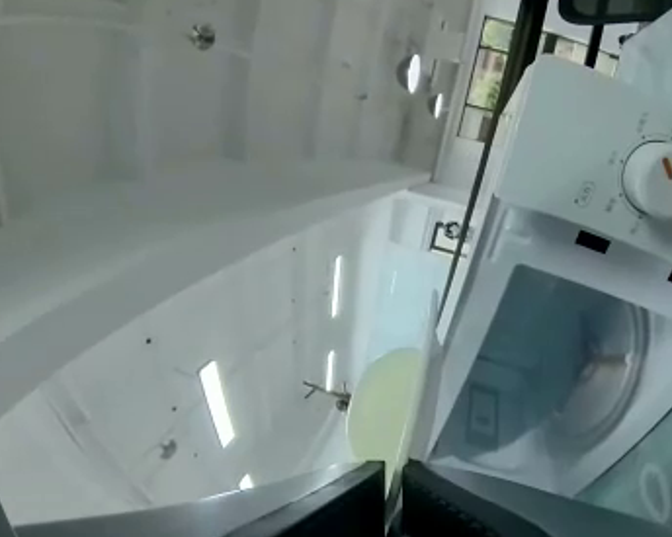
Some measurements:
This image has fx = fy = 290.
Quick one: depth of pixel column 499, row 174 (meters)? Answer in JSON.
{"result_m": 0.145}
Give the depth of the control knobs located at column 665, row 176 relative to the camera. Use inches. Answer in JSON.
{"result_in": 3.4}
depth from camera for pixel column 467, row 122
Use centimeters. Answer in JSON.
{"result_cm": 476.4}
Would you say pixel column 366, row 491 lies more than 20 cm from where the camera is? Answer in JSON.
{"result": false}
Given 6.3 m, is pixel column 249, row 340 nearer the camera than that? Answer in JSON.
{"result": true}
